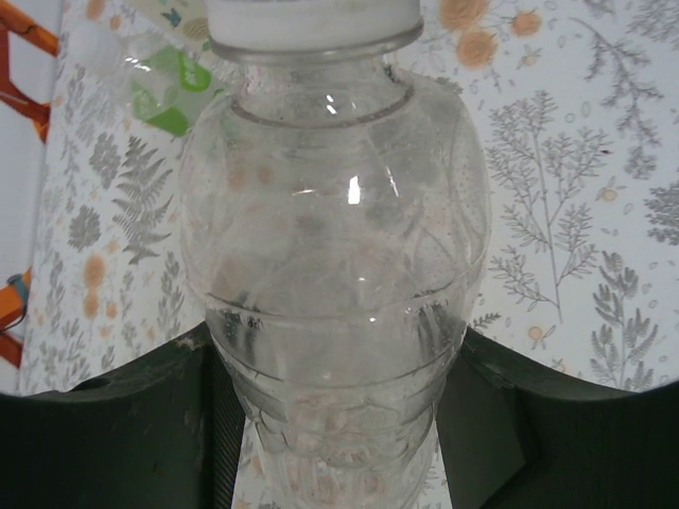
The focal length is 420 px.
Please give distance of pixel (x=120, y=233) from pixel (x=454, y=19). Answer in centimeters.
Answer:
41.9 centimeters
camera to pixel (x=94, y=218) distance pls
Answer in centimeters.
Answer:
51.2 centimeters
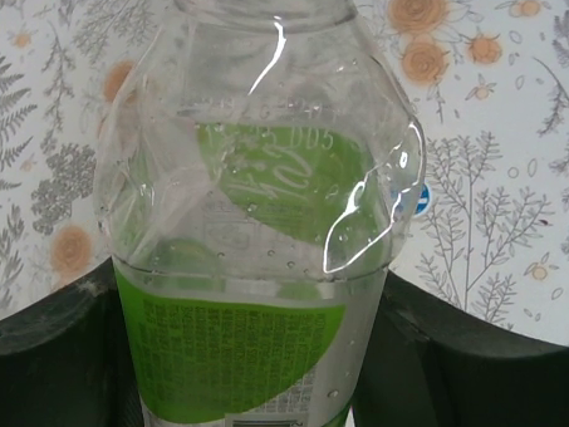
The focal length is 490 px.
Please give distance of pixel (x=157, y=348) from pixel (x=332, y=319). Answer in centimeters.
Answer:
3.2 centimeters
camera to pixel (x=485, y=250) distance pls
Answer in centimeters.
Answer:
31.9 centimeters
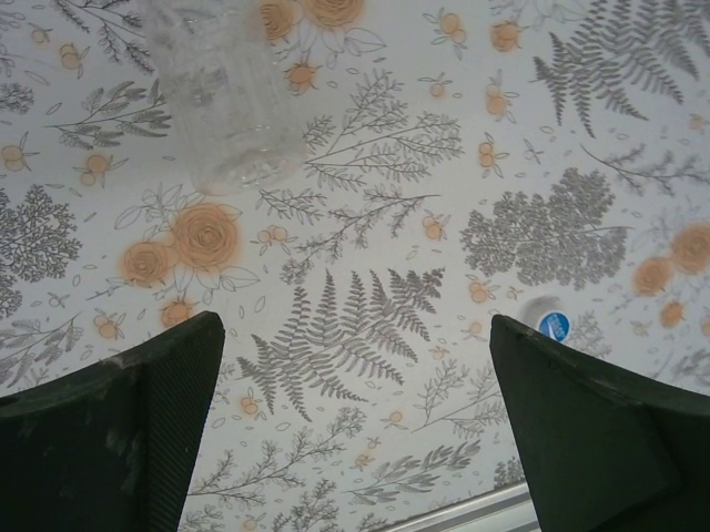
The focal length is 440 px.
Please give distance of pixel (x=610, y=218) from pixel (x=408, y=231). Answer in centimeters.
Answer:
15.5 centimeters
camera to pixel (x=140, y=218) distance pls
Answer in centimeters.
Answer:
27.6 centimeters
